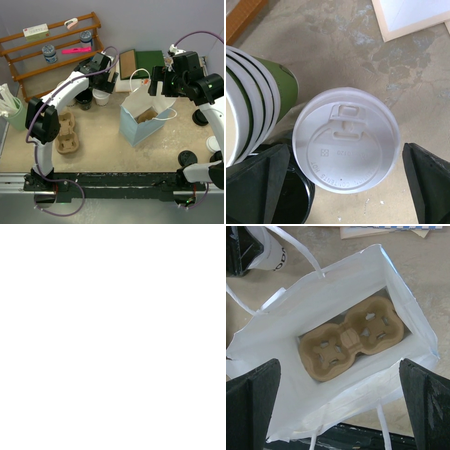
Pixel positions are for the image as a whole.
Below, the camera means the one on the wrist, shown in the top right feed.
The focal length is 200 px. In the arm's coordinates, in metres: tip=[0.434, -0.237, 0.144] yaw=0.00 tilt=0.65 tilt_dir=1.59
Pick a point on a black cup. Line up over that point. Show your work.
Black cup: at (291, 198)
Spot straight below the gripper: (346, 147)
Error right in the image: about -0.051 m
Error up in the image: about -0.055 m
Image right, in the arm's axes = (cos(yaw), sin(yaw)) = (cos(0.00), sin(0.00)) = (1.000, 0.000)
Image up, in the arm's axes = (-sin(yaw), cos(yaw)) = (0.000, 1.000)
Move = error right * image right + error up * image up = -0.051 * (1.000, 0.000) + (-0.055) * (0.000, 1.000) = (-0.051, -0.055) m
Goal = tip + move = (0.434, -0.237) + (-0.051, -0.055) = (0.383, -0.292) m
Length of the move = sqrt((-0.051)^2 + (-0.055)^2) = 0.075 m
Lined up already (within 0.02 m)? 0.075 >= 0.02, so no
